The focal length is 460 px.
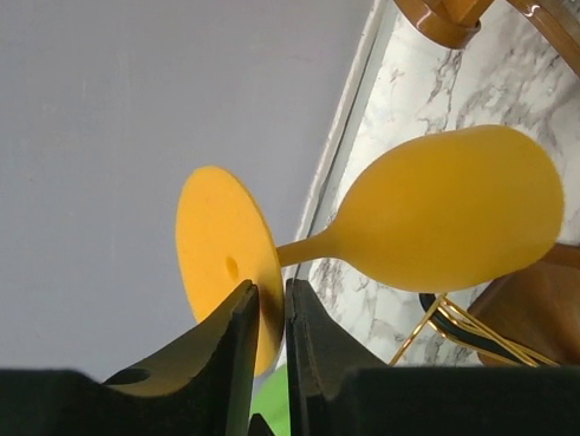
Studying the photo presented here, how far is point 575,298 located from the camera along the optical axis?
319 mm

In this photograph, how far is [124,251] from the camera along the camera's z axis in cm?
48.7

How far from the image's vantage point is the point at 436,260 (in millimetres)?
201

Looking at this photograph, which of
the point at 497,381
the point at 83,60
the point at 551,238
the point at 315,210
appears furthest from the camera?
the point at 315,210

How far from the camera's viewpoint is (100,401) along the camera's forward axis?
37mm

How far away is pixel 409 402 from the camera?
0.103ft

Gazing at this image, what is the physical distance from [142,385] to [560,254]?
0.340 m

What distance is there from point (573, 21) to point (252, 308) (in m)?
0.306

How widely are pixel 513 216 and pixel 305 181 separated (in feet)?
1.232

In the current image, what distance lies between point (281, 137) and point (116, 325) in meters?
0.292

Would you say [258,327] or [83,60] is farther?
[83,60]

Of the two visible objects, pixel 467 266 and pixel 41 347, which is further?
pixel 41 347

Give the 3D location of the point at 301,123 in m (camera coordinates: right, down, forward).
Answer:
(0.013, -0.104, 0.515)

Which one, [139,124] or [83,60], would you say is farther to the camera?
[139,124]

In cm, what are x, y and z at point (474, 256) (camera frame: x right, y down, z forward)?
(8.3, 1.8, 20.6)

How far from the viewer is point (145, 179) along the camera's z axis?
17.78 inches

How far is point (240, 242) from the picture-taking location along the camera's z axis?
158mm

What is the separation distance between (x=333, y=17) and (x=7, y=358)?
484 millimetres

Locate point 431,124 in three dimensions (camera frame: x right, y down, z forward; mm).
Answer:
(128, -84, 420)

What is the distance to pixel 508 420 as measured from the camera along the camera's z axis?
3.1cm

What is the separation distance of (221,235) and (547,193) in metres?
0.153

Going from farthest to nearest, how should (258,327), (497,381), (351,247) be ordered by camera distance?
(351,247), (258,327), (497,381)

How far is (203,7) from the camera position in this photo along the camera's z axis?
1.272 feet
